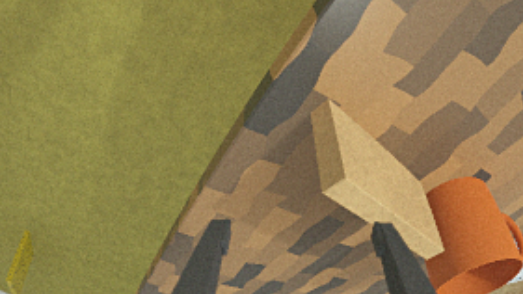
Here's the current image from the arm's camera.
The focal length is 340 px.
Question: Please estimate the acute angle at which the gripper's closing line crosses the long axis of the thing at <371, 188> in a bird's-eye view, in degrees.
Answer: 42

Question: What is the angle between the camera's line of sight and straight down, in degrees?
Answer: 43

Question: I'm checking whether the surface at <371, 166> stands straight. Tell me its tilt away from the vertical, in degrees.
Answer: 0

